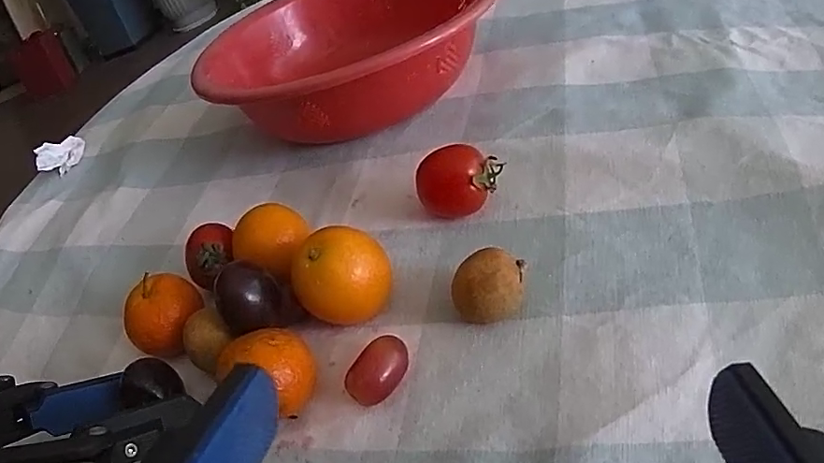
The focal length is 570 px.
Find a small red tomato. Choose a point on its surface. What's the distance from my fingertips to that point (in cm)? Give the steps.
Where the fingertips would meet: pixel (495, 368), depth ≈ 12.9 cm
Small red tomato: pixel (454, 180), depth ≈ 24.2 cm
Forward = object depth − fingertip depth = 24.2 − 12.9 = 11.3 cm
Right of the fingertips ≈ -1.7 cm
Down from the fingertips ≈ -4.9 cm
Straight-line distance = √(forward² + right² + down²) = √(11.3² + (-1.7)² + (-4.9)²) = 12.4 cm
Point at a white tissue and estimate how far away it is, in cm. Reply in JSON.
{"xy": [65, 154], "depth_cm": 38.3}
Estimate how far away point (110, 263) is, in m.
0.285
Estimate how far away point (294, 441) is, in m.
0.186
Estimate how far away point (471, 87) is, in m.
0.338
